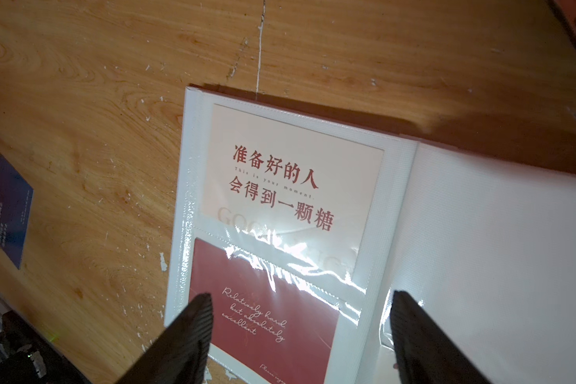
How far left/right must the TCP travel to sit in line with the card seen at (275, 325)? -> Best guess: 0.025 m to the left.
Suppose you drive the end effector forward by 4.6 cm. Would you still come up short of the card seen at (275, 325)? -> yes
